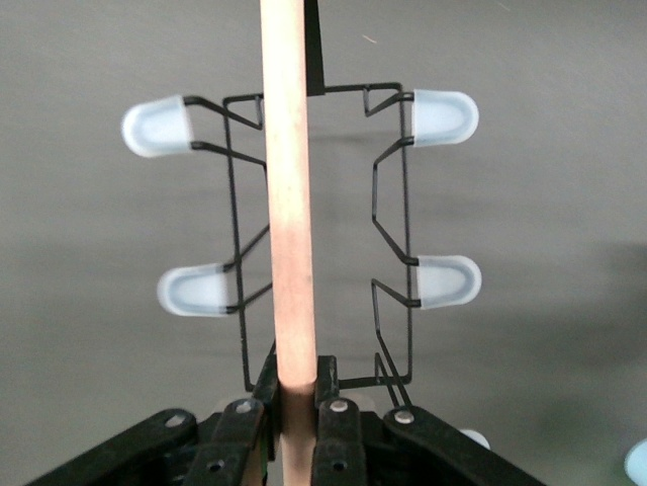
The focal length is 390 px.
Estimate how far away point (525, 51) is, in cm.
38.5
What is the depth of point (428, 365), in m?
0.463
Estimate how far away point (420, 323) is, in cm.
45.0
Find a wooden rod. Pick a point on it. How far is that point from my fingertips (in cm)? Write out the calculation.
Where the fingertips would meet: pixel (302, 395), depth ≈ 16.4 cm
Wooden rod: pixel (281, 15), depth ≈ 10.9 cm
Ahead = object depth − fingertip depth = 10.9 − 16.4 = -5.5 cm
Right of the fingertips ≈ -0.2 cm
Down from the fingertips ≈ -12.7 cm
Distance = √(ahead² + right² + down²) = √((-5.5)² + (-0.2)² + (-12.7)²) = 13.8 cm
